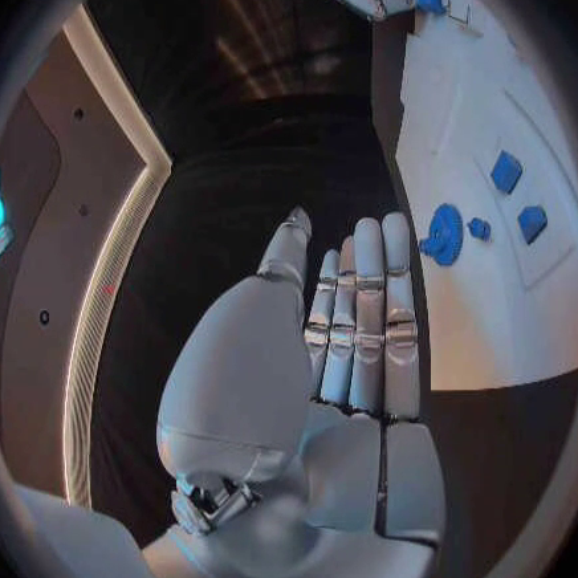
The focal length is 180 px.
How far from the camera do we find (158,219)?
3.591 ft

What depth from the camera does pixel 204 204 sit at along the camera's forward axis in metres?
0.97

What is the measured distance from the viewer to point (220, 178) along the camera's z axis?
1.03m

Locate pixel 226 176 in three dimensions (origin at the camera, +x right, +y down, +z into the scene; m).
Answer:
(-0.395, -0.572, 1.015)

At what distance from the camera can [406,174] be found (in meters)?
0.30

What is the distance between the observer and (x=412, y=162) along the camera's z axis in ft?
0.85

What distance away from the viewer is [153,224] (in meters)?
1.08

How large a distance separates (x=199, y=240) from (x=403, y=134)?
92.2 centimetres

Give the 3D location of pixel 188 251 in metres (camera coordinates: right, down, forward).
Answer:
(-0.533, -0.165, 0.861)

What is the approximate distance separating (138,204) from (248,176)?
3.474 ft

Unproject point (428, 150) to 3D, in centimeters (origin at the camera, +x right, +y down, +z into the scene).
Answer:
(21.1, -16.8, 19.2)

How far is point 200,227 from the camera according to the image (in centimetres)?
90.1

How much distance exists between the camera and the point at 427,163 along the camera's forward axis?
0.20 metres

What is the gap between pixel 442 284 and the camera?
19.2 cm

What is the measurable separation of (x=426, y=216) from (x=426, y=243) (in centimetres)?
5.4

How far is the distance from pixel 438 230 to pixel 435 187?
6.2 cm

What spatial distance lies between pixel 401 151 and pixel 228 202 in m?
0.84
